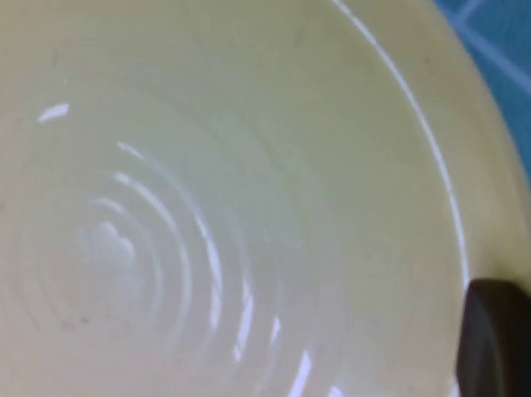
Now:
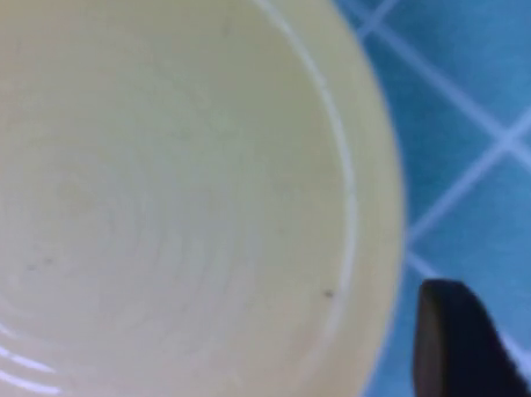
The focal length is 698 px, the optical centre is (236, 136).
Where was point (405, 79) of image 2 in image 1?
[488, 79]
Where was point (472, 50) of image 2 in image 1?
out of view
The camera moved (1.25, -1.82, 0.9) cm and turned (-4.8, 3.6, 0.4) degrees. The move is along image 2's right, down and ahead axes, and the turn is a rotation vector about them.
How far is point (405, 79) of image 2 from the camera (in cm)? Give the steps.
In image 1: (488, 79)
Lens distortion: small
Corrected for the turn = (488, 79) rotated by (4.8, -3.6, -0.4) degrees = (441, 20)
Shift in y = 20 - 79 = -59 px
Pixels from centre = 20 - 136 = -116 px
Depth = (focal length × move down - pixels from centre × move ahead) / shift = (698 × (-1.82) - (-116) × 0.9) / (-59) = (-1270.36 - (-104.4)) / (-59) = -1165.96 / (-59) = 19.8 cm
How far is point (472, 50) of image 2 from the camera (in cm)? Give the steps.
In image 1: out of view, so can't triangulate
Estimated depth ≈ 19.3 cm
